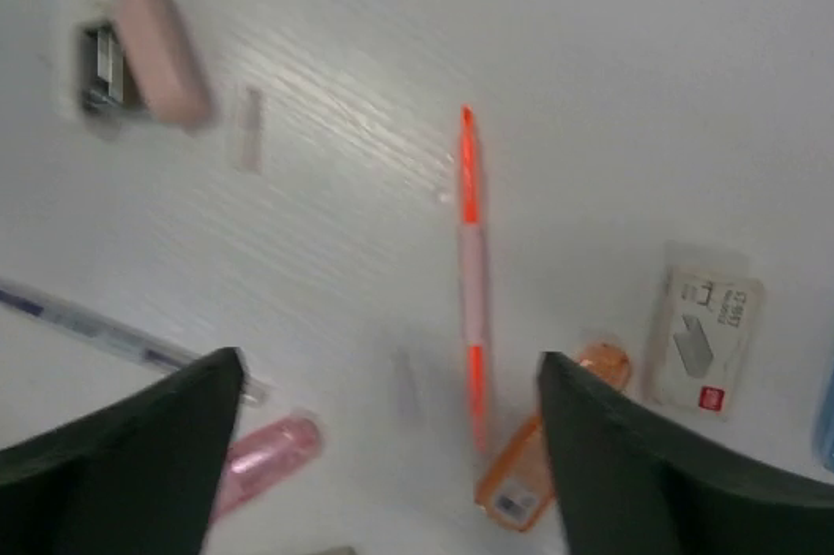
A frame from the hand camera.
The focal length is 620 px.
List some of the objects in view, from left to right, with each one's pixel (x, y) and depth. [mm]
- pink highlighter: [264, 458], 267 mm
- red pen: [472, 242], 246 mm
- white eraser: [703, 324], 227 mm

